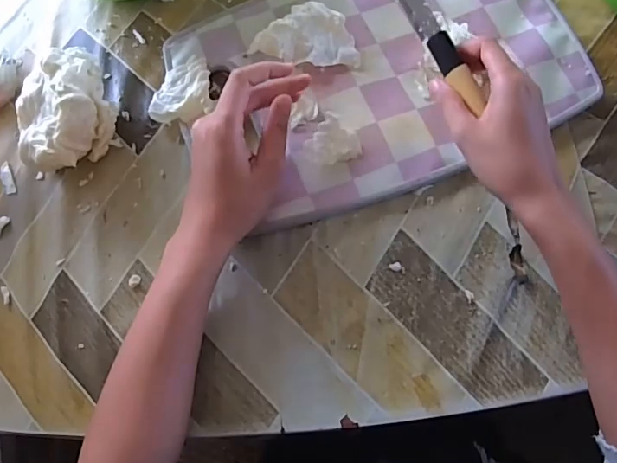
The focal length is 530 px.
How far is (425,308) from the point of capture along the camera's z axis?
15.20 inches

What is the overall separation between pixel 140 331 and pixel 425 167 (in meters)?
0.243

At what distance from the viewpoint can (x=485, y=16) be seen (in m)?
0.436

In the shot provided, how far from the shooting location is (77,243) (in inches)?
16.45

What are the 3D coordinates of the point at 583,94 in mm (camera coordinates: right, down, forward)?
(244, -118, 412)

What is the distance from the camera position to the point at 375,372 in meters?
0.376

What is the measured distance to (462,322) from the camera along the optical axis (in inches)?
15.03

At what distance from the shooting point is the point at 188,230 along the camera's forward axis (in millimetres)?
355

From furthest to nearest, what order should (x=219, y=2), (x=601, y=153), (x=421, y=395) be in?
(x=219, y=2) > (x=601, y=153) > (x=421, y=395)

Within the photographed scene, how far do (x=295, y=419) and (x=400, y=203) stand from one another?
181mm

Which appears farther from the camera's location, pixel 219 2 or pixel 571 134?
pixel 219 2

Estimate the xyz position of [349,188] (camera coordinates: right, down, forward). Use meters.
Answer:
(0.031, -0.032, 0.404)

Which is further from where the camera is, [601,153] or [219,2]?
[219,2]

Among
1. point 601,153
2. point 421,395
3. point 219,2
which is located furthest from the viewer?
point 219,2

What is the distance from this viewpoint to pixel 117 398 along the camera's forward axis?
1.083ft

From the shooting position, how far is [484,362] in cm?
37.1

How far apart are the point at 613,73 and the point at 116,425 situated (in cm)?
51.4

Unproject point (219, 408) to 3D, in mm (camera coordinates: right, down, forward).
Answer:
(-64, 132, 376)

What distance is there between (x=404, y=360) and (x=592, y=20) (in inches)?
14.73

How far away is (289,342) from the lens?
386 mm

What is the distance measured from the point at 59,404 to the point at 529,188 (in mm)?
382

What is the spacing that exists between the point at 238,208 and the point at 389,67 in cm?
18.8
